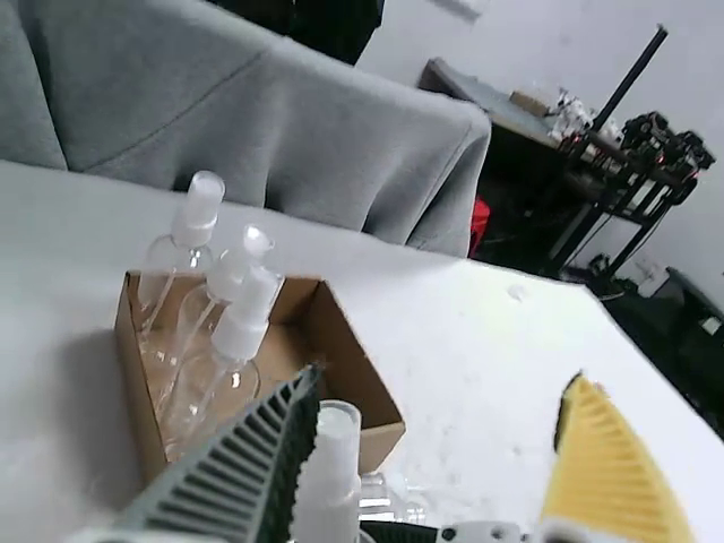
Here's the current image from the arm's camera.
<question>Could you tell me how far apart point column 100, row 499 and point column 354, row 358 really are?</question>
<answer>18.6 cm</answer>
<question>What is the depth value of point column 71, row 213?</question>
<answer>44.4 cm</answer>
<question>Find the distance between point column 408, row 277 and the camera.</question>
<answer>57.0 cm</answer>
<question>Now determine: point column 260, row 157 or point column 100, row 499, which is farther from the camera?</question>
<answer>Point column 260, row 157</answer>
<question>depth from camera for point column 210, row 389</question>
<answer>26.4 cm</answer>
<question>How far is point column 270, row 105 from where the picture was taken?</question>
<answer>49.1 cm</answer>
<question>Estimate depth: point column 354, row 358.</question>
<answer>39.0 cm</answer>
